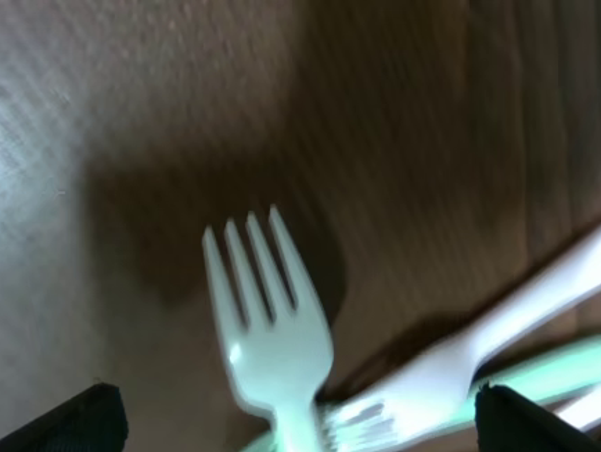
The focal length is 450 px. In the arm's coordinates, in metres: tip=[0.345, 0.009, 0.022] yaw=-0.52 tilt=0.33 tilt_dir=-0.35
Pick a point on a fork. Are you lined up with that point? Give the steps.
Fork: pixel (274, 344)
Going straight down, the gripper lands at: (272, 368)
Error right in the image ≈ 0.002 m
Error up in the image ≈ 0.005 m
Image right, in the arm's axes = (cos(yaw), sin(yaw)) = (cos(-0.52), sin(-0.52)) = (0.868, -0.497)
Image up, in the arm's axes = (-sin(yaw), cos(yaw)) = (0.497, 0.868)
Move = error right × image right + error up × image up = 0.002 × (0.868, -0.497) + 0.005 × (0.497, 0.868) = (0.004, 0.003) m
Goal = tip + move = (0.345, 0.009) + (0.004, 0.003) = (0.349, 0.012) m
Length of the move = √(0.004² + 0.003²) = 0.005 m
Lined up (within 0.02 m)? 0.005 < 0.02, so yes
